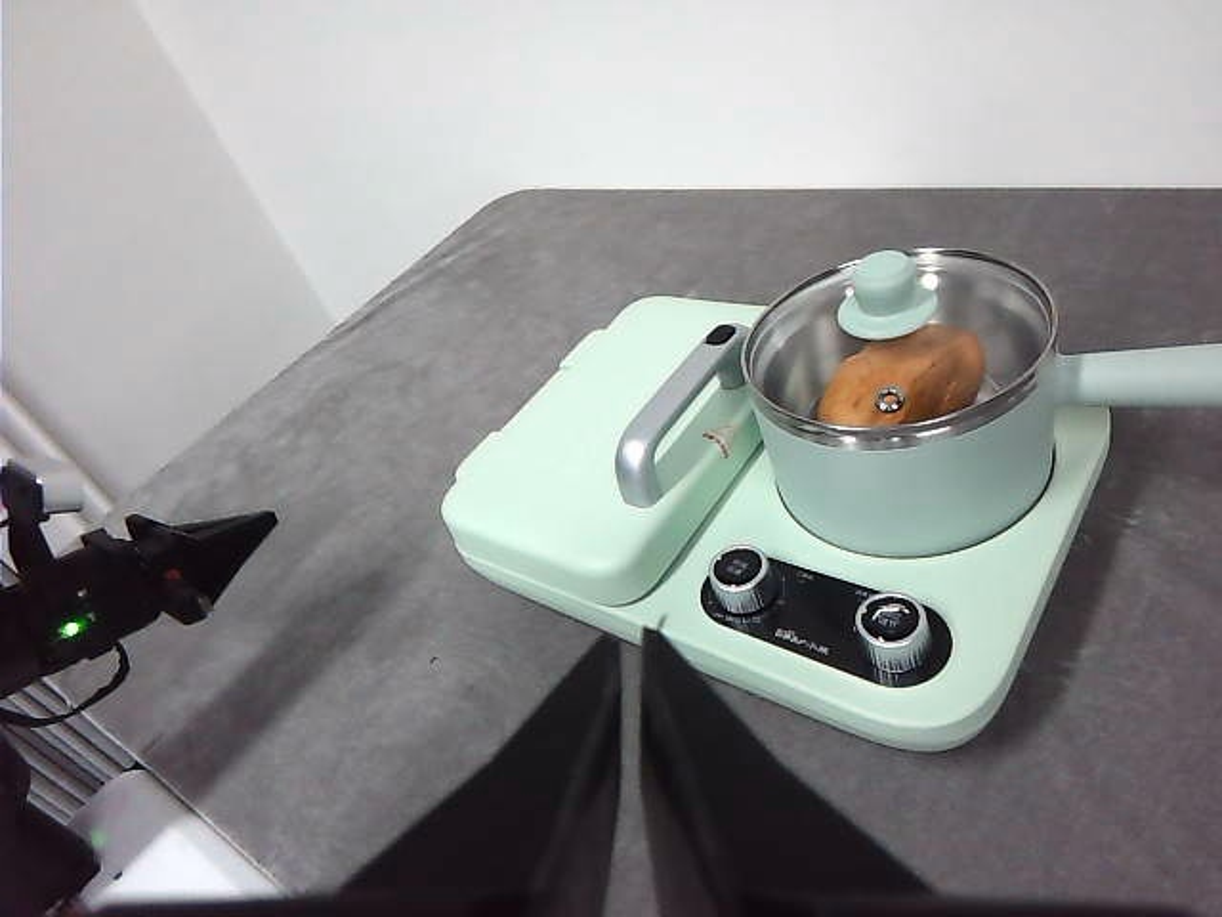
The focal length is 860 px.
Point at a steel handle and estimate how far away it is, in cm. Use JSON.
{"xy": [715, 358], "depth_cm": 51.7}
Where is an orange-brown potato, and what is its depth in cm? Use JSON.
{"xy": [936, 363], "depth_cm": 43.6}
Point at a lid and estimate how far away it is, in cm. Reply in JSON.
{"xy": [884, 295], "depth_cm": 42.1}
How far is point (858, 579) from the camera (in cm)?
45.4
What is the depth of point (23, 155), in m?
1.28
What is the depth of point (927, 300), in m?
0.43
